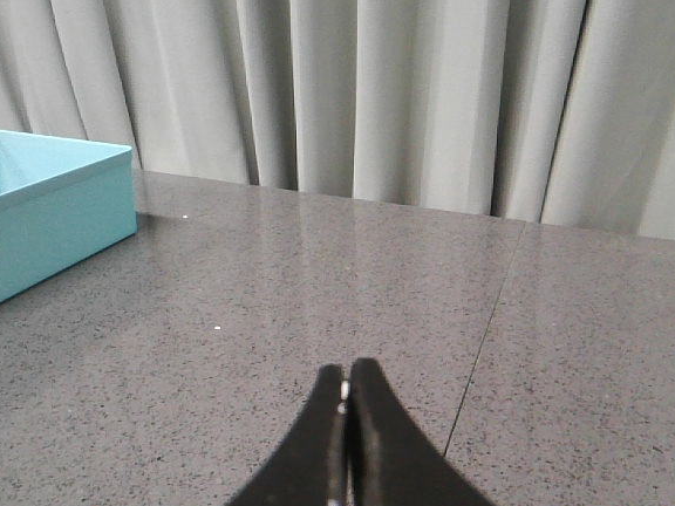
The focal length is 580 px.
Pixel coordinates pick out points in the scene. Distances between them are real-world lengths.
Measured point to point, point (123,481) and point (420,103) are 0.548 metres apart.
Point (420,103) sits 0.726 metres from the camera.
From the lens, point (436,212) is about 0.735 metres away.
Between point (402,472) and point (82,144), the one closer to the camera is point (402,472).
